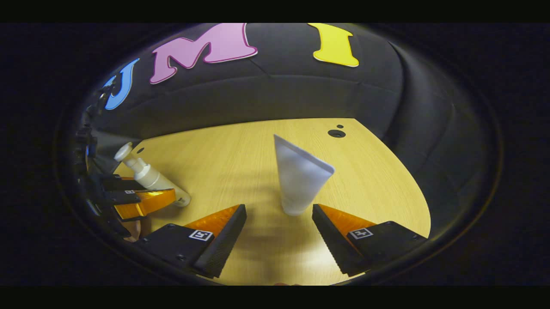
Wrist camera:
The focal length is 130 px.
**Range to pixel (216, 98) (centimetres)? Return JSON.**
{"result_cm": 35.5}

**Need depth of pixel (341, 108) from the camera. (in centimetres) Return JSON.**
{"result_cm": 42.1}

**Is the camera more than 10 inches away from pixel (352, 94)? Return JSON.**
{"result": true}

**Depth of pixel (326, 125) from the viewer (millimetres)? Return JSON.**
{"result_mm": 399}

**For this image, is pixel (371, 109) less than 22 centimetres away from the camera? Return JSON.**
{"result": false}

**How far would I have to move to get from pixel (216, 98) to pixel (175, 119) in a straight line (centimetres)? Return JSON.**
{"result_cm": 23.1}

